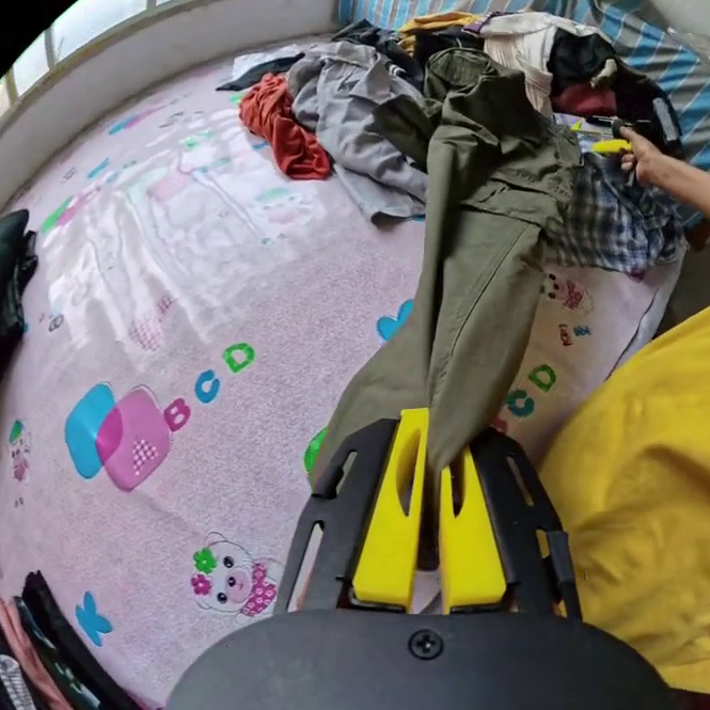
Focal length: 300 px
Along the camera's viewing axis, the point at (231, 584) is 305 mm out.
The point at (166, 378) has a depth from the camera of 421 mm.
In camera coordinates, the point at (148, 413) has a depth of 399 mm.
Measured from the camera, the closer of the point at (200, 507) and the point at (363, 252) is the point at (200, 507).
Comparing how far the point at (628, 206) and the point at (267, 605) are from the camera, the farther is the point at (628, 206).
